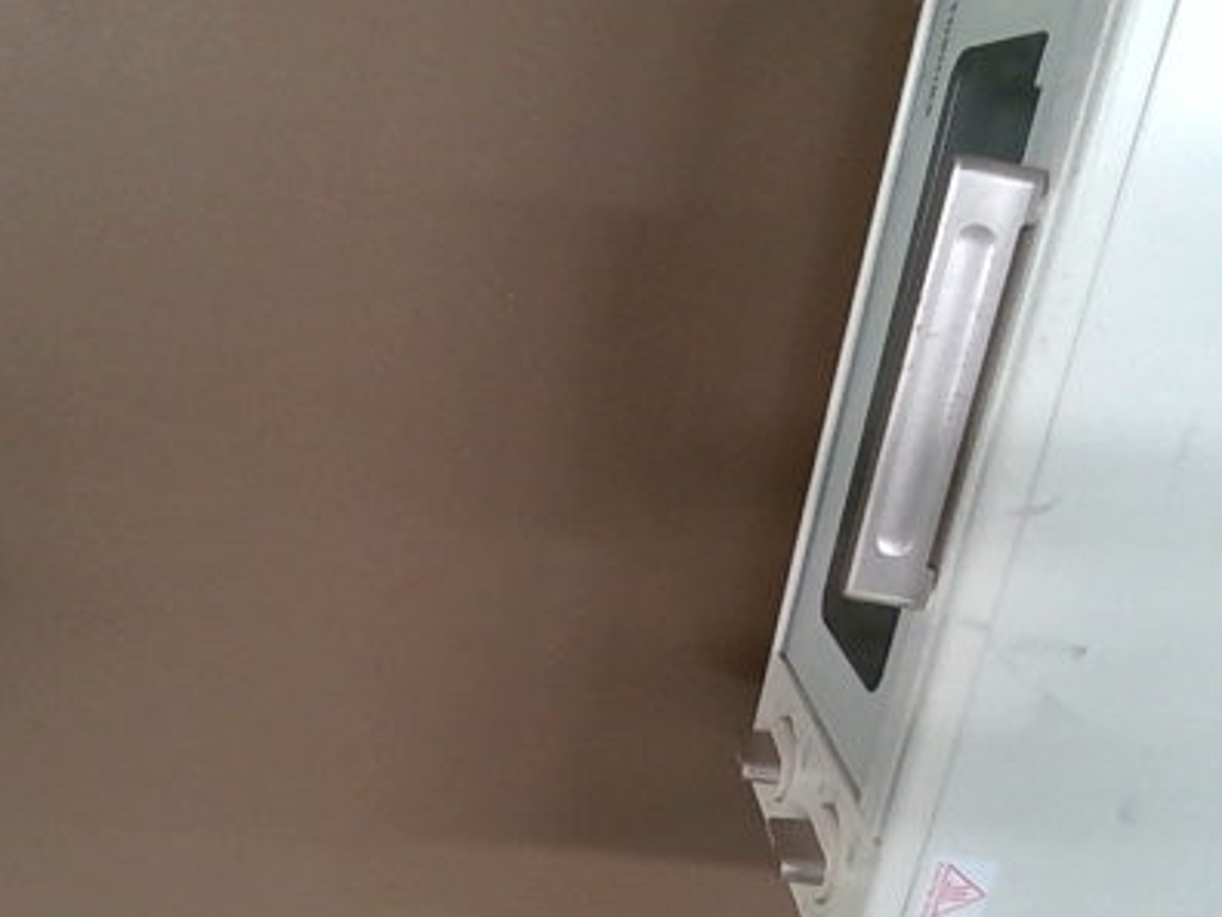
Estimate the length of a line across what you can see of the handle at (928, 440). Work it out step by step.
Real span: about 13.2 cm
Endpoints: (886, 603), (1000, 164)
Apparent span = sqrt((1000 - 886)^2 + (603 - 164)^2) = 454 px
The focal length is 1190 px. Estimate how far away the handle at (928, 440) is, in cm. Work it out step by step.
Distance from the camera = focal length * real span / apparent span = 1190 * 13.2 / 454 = 34.6 cm
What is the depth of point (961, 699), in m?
0.366
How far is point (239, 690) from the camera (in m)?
0.563
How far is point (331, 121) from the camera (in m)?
0.480
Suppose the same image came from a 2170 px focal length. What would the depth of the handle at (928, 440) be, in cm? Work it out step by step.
Distance from the camera = focal length * real span / apparent span = 2170 * 13.2 / 454 = 63.1 cm
